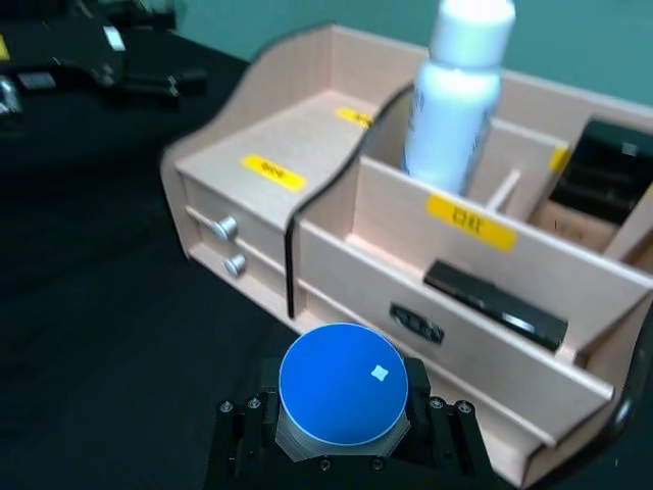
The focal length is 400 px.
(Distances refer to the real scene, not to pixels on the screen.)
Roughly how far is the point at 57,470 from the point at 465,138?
10.84 inches

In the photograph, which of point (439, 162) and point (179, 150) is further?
point (179, 150)

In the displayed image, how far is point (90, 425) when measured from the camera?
22.5 centimetres

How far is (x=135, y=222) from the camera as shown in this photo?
349 millimetres

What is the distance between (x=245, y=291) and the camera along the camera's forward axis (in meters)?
0.293

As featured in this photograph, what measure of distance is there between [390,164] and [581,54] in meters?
0.245

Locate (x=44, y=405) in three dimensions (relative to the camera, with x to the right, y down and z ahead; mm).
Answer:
(-163, 94, 232)

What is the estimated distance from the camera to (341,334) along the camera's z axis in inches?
6.06

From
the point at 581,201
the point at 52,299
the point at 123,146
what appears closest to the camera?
the point at 581,201

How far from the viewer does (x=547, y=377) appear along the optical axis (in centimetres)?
16.6

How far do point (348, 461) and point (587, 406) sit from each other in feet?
0.377

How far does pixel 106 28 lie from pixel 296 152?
16.8 centimetres

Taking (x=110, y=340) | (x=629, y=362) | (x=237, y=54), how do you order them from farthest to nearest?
(x=237, y=54)
(x=110, y=340)
(x=629, y=362)

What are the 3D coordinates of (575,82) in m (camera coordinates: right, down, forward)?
(0.243, -0.157, 0.383)

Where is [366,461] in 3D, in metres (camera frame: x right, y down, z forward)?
(0.011, 0.056, 0.103)

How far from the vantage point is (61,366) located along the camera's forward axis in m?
0.250

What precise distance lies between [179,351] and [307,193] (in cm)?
13.2

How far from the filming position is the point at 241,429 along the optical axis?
13.3cm

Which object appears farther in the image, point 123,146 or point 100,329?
point 123,146

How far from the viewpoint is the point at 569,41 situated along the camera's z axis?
1.211 ft

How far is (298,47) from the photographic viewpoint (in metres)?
0.313

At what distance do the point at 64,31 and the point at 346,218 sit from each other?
0.778 ft
